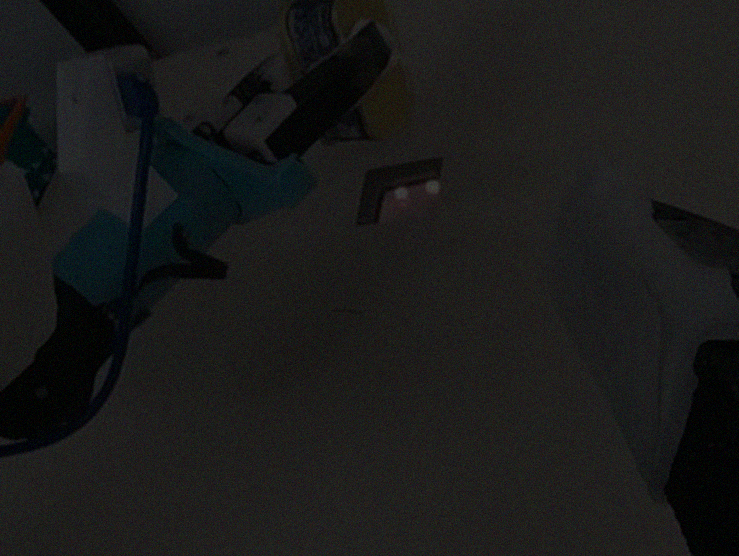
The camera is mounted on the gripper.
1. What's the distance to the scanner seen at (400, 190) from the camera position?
Around 61.4 cm.
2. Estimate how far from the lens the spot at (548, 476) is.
It's roughly 46.0 cm from the lens.
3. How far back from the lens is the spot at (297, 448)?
Around 54.0 cm.
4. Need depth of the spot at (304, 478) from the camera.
Looks like 52.6 cm.
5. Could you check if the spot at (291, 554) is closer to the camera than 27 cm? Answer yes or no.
No.
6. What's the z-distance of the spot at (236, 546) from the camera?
Roughly 52.3 cm from the viewpoint.
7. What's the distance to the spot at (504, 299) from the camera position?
I'd estimate 52.8 cm.
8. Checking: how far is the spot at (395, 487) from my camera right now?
About 49.6 cm.
